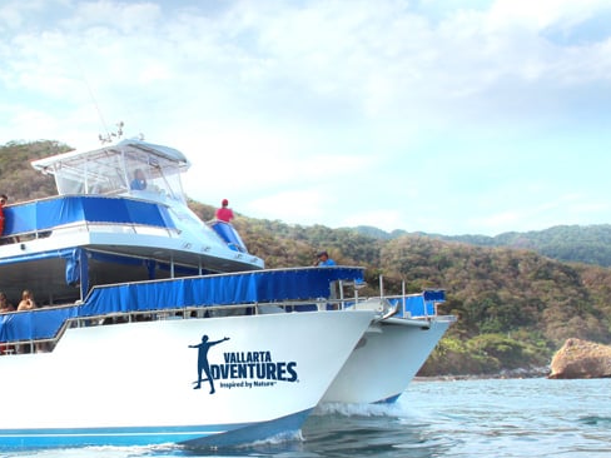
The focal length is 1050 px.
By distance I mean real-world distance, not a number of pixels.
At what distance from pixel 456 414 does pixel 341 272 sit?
10.5 m

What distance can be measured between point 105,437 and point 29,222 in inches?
157

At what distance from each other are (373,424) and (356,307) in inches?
166

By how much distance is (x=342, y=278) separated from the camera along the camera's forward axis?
15182mm

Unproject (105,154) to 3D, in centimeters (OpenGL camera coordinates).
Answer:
(-366, 139, -1915)

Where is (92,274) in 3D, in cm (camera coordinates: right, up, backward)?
(-360, -77, -1758)

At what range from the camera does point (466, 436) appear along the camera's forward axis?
1798 cm

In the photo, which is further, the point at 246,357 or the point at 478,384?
the point at 478,384

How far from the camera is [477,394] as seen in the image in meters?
38.7

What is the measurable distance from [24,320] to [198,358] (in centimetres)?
306

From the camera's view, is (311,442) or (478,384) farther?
(478,384)

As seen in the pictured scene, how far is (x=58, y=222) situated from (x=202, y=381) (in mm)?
3893

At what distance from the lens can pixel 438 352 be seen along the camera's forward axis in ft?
233

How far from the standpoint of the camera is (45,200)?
16.3 m

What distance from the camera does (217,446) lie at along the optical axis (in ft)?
47.3

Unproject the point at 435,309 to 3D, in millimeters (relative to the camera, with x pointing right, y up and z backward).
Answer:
(2281, -1516, -20774)

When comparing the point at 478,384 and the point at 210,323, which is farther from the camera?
the point at 478,384

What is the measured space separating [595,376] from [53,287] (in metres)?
53.7

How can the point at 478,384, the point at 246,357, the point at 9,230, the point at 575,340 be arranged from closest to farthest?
1. the point at 246,357
2. the point at 9,230
3. the point at 478,384
4. the point at 575,340

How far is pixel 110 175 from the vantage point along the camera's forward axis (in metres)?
19.5

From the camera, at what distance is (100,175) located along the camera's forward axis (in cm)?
1952

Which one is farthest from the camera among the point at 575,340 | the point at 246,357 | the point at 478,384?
the point at 575,340

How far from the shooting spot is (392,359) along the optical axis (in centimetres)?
2116
